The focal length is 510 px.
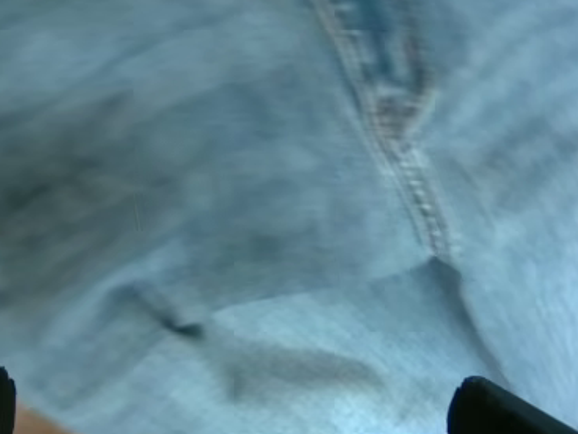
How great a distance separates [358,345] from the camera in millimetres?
269

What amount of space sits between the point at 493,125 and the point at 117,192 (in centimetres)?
16.9

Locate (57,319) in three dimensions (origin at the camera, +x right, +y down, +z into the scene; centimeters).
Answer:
(-9.8, 4.4, 20.8)

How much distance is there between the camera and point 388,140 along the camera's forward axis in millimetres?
226

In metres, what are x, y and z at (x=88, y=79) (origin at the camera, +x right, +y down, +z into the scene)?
(-0.072, -0.049, 0.175)

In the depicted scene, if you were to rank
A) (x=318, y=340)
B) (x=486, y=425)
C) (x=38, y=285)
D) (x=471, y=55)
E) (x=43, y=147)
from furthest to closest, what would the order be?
(x=318, y=340), (x=471, y=55), (x=38, y=285), (x=43, y=147), (x=486, y=425)

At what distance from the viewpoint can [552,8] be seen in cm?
22.6

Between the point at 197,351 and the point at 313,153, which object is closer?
the point at 313,153

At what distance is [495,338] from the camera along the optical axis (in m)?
0.299

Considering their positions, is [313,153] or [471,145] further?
[471,145]

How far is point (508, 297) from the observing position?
0.289m

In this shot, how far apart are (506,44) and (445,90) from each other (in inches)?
1.26

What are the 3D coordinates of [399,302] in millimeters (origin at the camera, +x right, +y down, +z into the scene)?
(55, 43, 265)

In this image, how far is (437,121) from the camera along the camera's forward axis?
23.0 cm

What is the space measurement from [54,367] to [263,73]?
15.5 cm

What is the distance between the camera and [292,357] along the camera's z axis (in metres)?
0.258

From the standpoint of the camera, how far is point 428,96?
0.732ft

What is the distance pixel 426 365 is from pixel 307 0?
20.2 cm

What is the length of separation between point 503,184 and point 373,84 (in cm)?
9.0

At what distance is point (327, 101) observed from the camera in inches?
8.22

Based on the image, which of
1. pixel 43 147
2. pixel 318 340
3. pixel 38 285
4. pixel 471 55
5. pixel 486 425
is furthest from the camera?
pixel 318 340

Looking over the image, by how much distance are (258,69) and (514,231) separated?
0.160 metres
